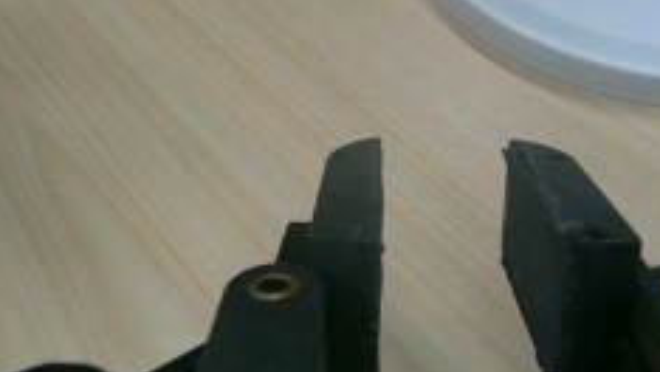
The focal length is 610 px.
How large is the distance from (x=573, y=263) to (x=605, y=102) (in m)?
0.114

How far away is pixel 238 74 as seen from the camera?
0.678 ft

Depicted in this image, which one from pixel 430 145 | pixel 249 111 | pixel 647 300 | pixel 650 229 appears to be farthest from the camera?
pixel 249 111

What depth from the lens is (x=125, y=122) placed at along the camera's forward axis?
209mm

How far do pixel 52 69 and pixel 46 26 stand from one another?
24 mm

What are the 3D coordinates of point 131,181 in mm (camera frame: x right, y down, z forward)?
(-61, -2, 197)

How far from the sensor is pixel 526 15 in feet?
0.574

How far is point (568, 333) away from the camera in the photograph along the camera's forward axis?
0.241 ft

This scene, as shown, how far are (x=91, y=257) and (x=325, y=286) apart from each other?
0.132m

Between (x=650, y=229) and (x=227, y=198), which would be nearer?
(x=650, y=229)

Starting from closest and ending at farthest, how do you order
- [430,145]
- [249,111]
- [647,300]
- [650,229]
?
[647,300] → [650,229] → [430,145] → [249,111]

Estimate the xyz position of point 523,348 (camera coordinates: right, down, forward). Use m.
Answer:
(0.046, 0.039, 0.145)

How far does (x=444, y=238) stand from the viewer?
162 millimetres

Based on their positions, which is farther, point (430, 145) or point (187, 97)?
point (187, 97)

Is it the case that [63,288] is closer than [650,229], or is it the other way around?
[650,229]

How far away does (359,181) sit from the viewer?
0.088 m

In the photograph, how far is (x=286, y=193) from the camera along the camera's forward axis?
0.181 metres

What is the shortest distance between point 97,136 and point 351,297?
0.520 ft

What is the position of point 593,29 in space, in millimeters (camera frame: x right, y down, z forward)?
(76, -45, 167)

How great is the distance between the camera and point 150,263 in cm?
18.1

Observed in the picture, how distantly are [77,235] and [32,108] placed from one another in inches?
2.33

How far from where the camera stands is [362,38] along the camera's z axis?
20.1 cm
